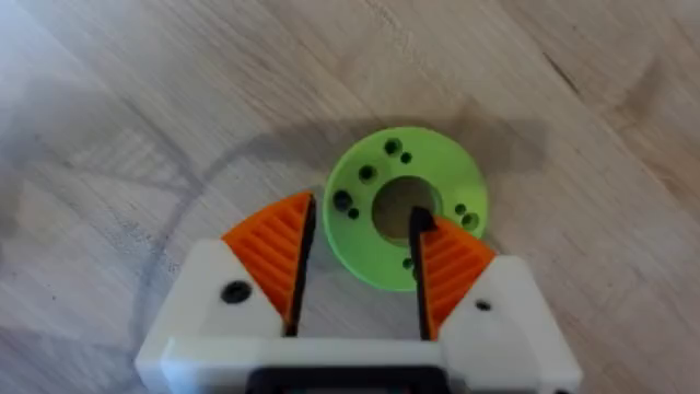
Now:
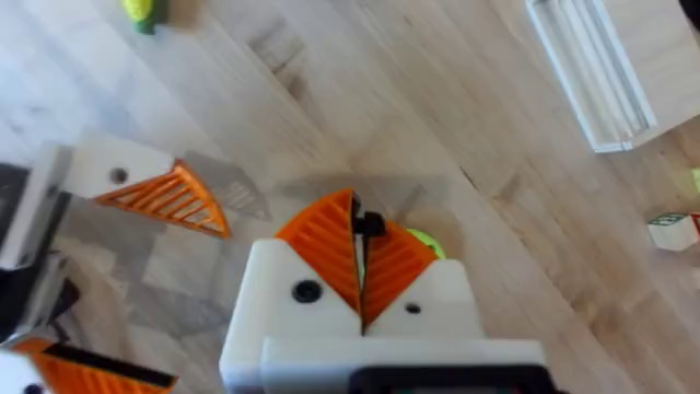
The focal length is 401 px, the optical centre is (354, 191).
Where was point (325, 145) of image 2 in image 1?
[287, 39]
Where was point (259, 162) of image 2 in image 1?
[169, 85]
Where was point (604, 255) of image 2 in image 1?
out of view
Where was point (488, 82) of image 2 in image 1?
out of view
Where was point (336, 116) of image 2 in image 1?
out of view
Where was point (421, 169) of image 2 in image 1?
[474, 67]
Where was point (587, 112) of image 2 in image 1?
out of view
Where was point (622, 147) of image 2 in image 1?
out of view
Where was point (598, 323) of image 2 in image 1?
out of view
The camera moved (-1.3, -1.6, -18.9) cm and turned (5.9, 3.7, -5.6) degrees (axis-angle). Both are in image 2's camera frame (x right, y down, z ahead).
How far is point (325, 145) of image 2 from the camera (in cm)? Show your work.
Match in image 1: (287, 39)
Lens distortion: small
With the camera's turn undone = (287, 39) rotated by (-5.9, -3.7, 5.6) degrees = (276, 76)
Shift in y = 76 - 145 = -69 px
Pixels from centre = 76 - 191 = -115 px
Depth = (focal length * move down - pixels from centre * move ahead) / shift = (401 * (-1.6) - (-115) * (-18.9)) / (-69) = (-641.6 - 2173.5) / (-69) = -2815.1 / (-69) = 40.8 cm
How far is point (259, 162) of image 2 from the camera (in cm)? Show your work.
Match in image 1: (169, 85)
Lens distortion: small
With the camera's turn undone = (169, 85) rotated by (-5.9, -3.7, 5.6) degrees = (151, 107)
Shift in x = 151 - 259 = -108 px
Pixels from centre = 151 - 354 = -203 px
Depth = (focal length * move right - pixels from centre * move ahead) / shift = (401 * (-1.3) - (-203) * (-18.9)) / (-108) = (-521.3 - 3836.7) / (-108) = -4358 / (-108) = 40.4 cm
